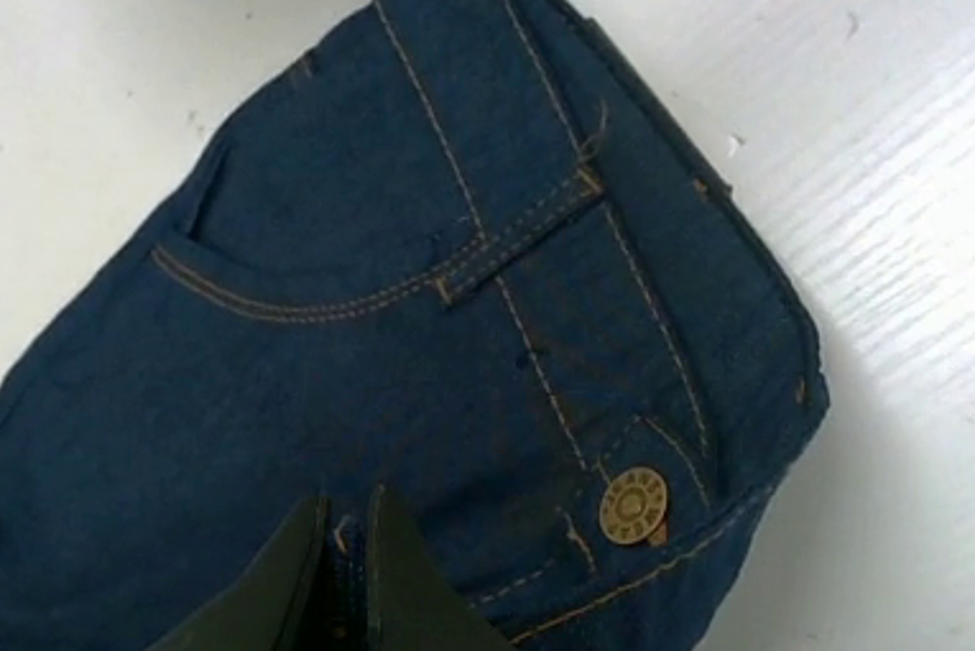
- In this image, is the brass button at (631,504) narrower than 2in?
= yes
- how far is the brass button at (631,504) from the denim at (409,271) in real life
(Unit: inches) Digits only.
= 4.0
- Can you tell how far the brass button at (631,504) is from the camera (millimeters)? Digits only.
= 265
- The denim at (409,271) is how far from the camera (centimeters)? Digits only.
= 31.7
